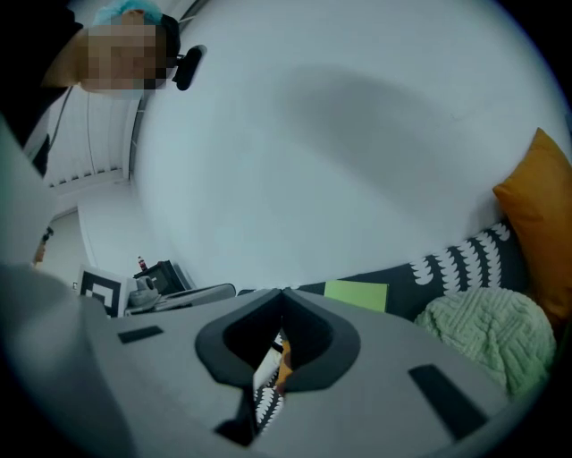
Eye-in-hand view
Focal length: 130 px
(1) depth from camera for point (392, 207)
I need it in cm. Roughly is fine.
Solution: About 26 cm.
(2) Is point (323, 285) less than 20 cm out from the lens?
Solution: No
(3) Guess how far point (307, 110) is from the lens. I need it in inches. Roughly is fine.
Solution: 11 in from the camera.
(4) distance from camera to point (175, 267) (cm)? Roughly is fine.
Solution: I'd estimate 108 cm.
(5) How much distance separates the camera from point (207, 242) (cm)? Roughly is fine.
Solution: About 65 cm from the camera.
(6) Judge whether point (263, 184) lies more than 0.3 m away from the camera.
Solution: Yes
